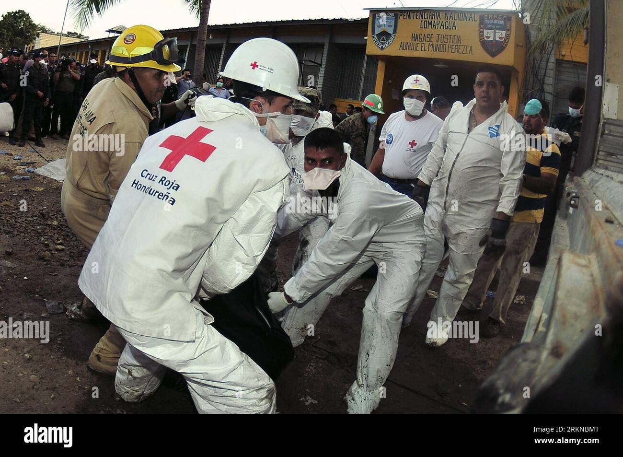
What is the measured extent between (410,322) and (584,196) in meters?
2.71

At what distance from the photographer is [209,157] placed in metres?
1.92

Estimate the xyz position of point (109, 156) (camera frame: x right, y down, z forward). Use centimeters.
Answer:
(-114, -41, 301)

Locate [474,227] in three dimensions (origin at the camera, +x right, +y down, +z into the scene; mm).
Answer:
(1238, -7, 4039)

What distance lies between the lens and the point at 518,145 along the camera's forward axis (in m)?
3.89

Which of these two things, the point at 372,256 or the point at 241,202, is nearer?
the point at 241,202

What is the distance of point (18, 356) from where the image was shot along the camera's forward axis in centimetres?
307

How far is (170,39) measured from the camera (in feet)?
10.6

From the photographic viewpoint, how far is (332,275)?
9.80 ft

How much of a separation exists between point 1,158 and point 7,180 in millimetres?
1441

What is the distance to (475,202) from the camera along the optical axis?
159 inches

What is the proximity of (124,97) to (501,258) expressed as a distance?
11.8ft

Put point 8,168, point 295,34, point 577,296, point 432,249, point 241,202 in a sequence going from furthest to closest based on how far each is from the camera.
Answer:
point 295,34 > point 8,168 > point 432,249 > point 241,202 > point 577,296

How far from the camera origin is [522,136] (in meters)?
3.92

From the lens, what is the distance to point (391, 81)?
10.4 metres

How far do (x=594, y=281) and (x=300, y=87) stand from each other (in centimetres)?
413

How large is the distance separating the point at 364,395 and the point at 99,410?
1.40 m

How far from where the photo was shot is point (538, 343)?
1.01m

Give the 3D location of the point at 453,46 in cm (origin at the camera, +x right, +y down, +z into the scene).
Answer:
(241, -309, 904)

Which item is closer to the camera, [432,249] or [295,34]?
[432,249]

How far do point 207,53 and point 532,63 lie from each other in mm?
14713

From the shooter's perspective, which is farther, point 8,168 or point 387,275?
point 8,168

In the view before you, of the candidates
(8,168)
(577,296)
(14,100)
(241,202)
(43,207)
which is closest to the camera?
(577,296)
